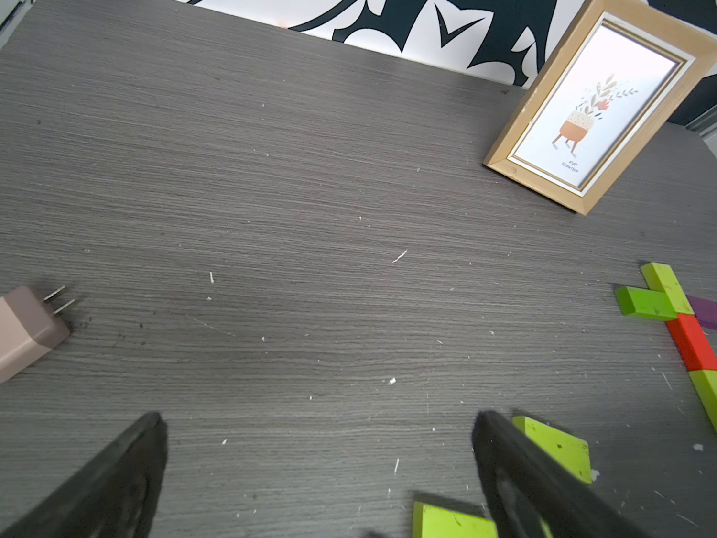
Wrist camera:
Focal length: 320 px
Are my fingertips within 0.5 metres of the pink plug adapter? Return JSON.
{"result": true}

